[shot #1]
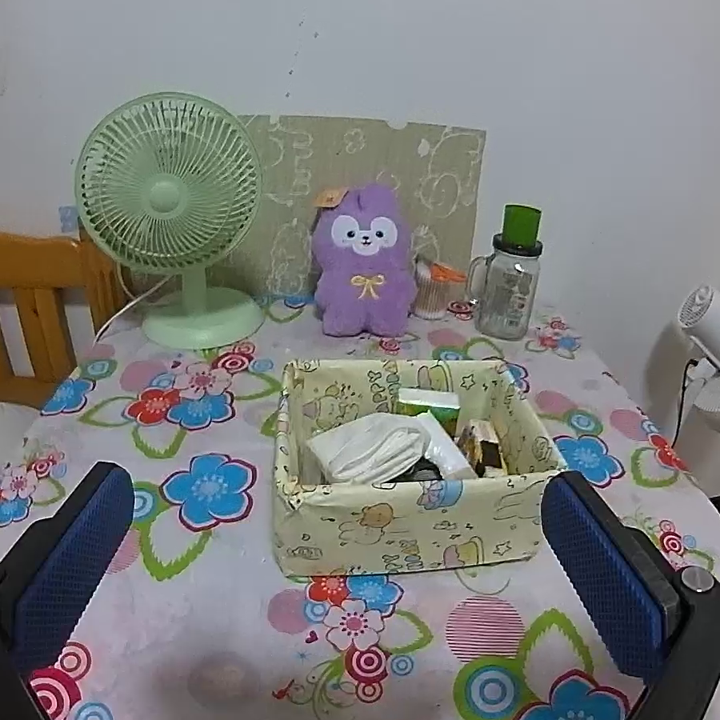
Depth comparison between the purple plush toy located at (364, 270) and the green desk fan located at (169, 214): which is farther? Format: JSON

{"answer": "purple plush toy"}

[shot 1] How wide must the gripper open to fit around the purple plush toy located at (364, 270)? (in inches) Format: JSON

{"answer_in": 4.9}

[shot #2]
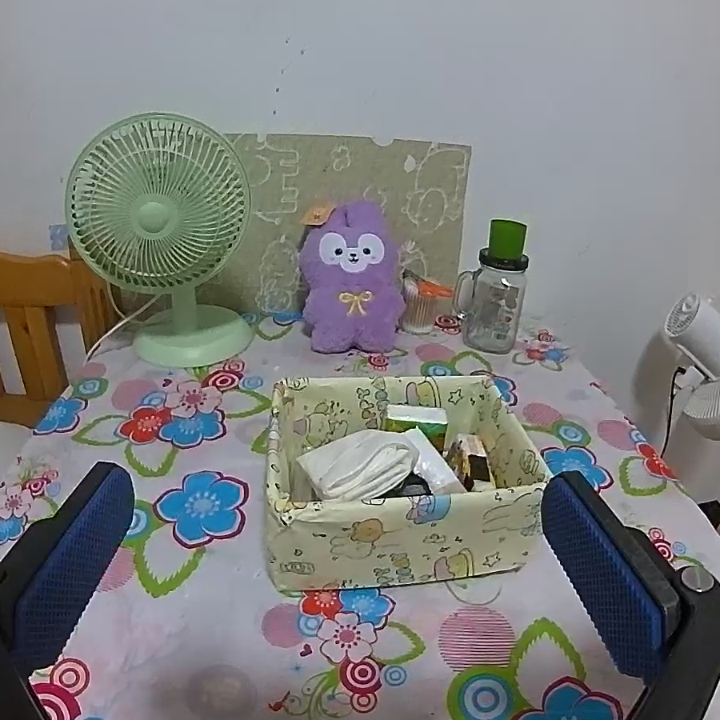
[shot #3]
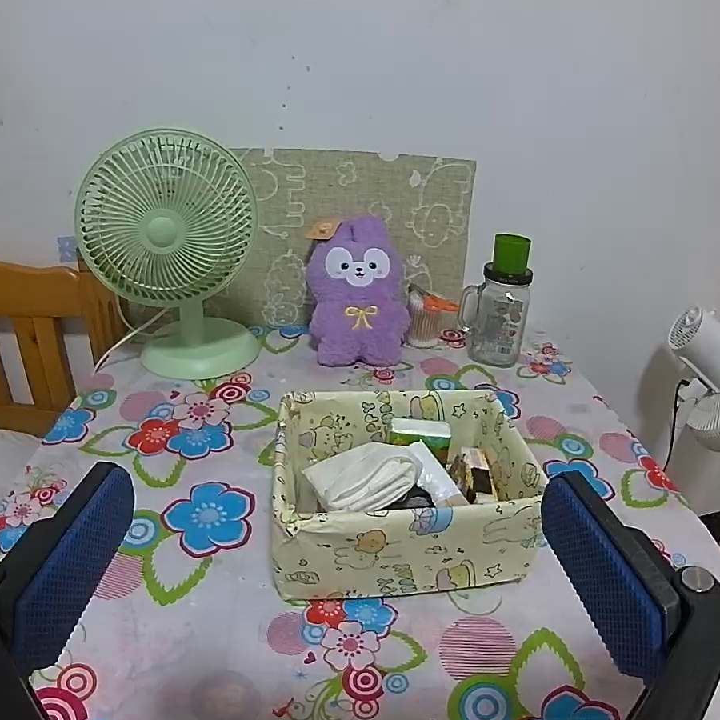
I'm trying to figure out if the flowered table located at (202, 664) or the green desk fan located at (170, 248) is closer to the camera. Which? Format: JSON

{"answer": "flowered table"}

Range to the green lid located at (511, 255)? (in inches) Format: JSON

{"answer_in": 25.6}

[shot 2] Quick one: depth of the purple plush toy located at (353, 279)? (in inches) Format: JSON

{"answer_in": 26.4}

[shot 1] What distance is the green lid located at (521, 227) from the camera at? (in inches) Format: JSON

{"answer_in": 24.7}

